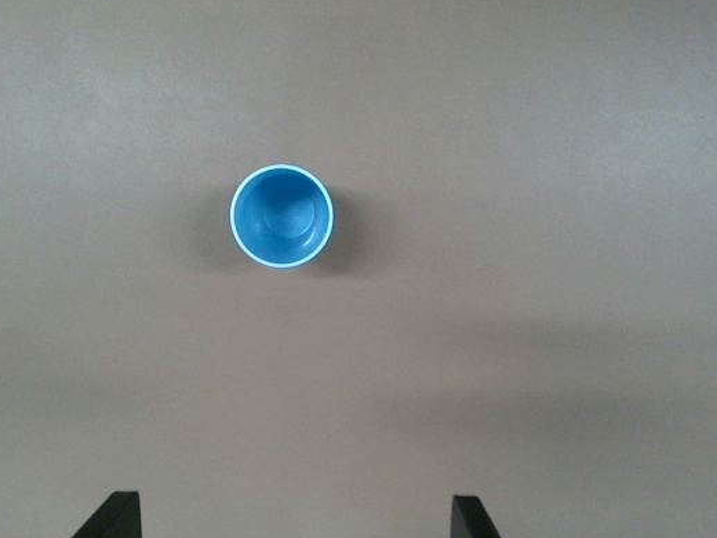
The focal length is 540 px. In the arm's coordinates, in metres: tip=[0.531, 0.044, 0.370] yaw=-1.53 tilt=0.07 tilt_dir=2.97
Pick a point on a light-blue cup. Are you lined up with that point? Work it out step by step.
Light-blue cup: at (281, 206)
Spot straight below the gripper: (326, 303)
Offset right in the picture ≈ -0.040 m
Offset up in the picture ≈ 0.095 m
Picture right, in the arm's axes = (cos(yaw), sin(yaw)) = (cos(-1.53), sin(-1.53)) = (0.041, -0.999)
Picture up, in the arm's axes = (-sin(yaw), cos(yaw)) = (0.999, 0.041)
Move = offset right × picture right + offset up × picture up = -0.040 × (0.041, -0.999) + 0.095 × (0.999, 0.041) = (0.093, 0.044) m
Goal = tip + move = (0.531, 0.044) + (0.093, 0.044) = (0.624, 0.088) m
Length of the move = √(0.093² + 0.044²) = 0.103 m
Lined up (within 0.02 m)? 0.103 ≥ 0.02, so no
